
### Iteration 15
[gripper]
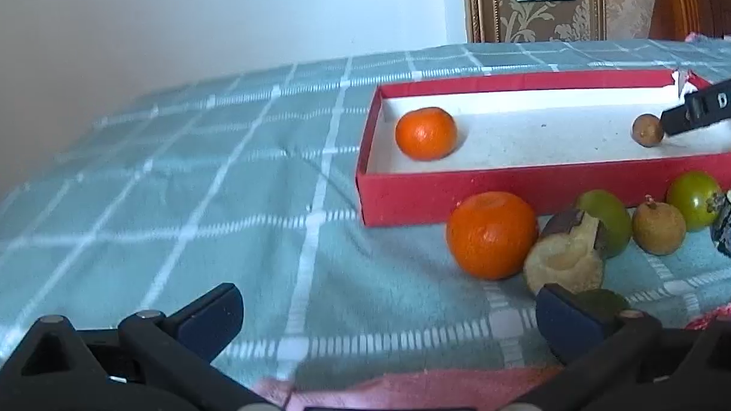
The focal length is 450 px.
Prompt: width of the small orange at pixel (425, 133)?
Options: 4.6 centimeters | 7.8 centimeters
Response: 4.6 centimeters


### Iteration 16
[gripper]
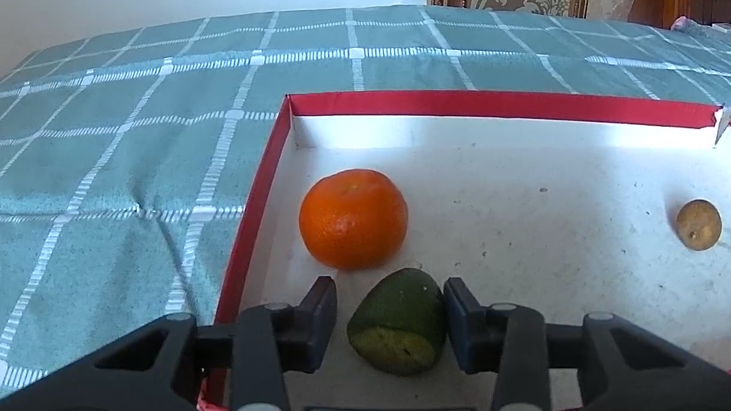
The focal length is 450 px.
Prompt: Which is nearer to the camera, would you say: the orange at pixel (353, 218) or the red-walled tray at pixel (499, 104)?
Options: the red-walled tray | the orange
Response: the orange


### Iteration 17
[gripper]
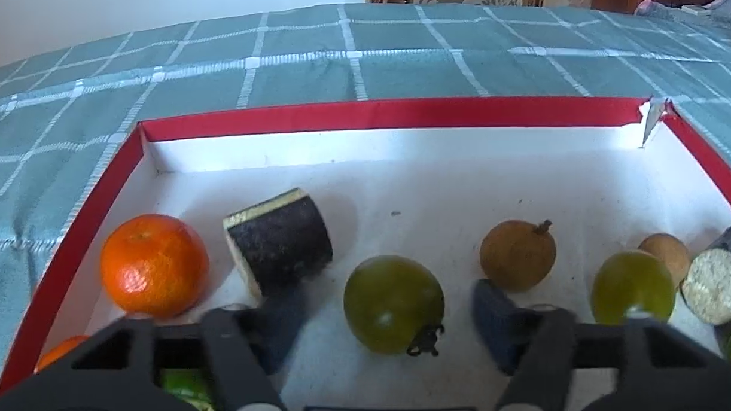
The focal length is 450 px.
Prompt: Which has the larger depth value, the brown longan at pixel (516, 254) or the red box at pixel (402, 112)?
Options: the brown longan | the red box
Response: the red box

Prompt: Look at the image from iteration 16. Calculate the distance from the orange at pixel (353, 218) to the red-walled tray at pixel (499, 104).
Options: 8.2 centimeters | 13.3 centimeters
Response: 13.3 centimeters

